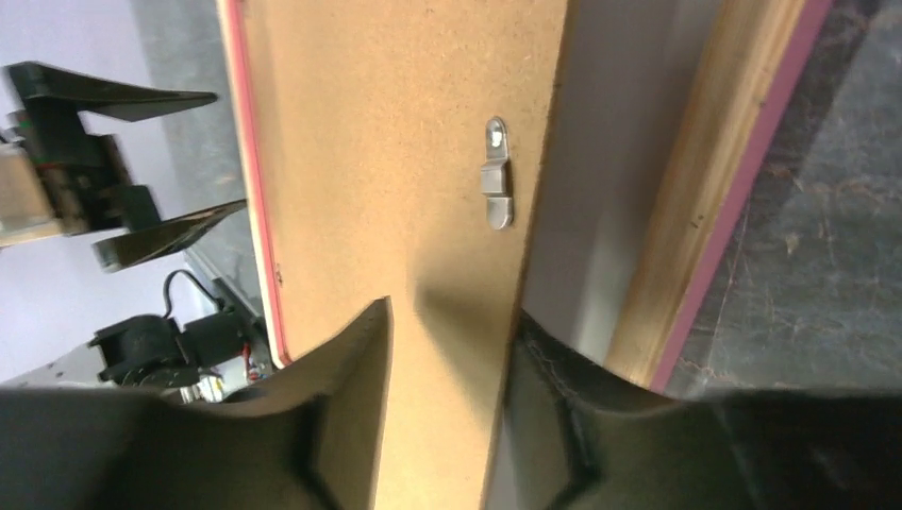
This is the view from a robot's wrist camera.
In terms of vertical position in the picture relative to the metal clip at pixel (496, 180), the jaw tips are further down.
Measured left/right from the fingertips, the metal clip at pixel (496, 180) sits 0.012 m to the right.
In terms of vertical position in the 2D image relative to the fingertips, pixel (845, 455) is further down.
